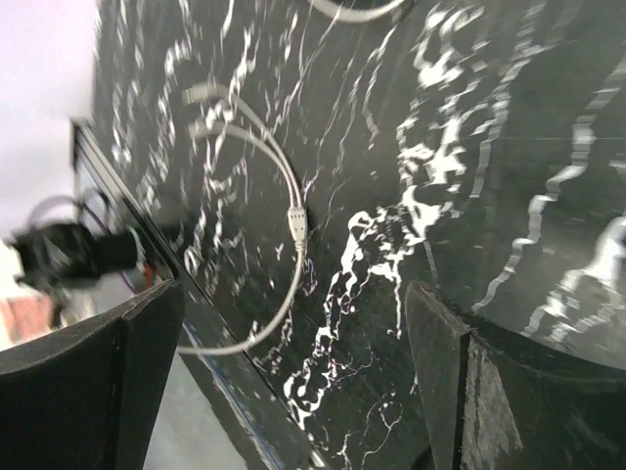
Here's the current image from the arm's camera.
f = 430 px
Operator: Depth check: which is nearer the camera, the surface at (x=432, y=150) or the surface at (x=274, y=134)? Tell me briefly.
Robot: I'd say the surface at (x=432, y=150).
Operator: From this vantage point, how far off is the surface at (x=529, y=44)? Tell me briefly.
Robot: Roughly 0.208m.
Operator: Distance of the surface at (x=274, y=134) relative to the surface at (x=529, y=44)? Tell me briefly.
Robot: roughly 0.207m
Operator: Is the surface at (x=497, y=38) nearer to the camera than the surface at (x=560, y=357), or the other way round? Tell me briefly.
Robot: The surface at (x=560, y=357) is nearer.
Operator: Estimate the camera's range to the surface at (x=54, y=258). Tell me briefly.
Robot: 0.496m or so.
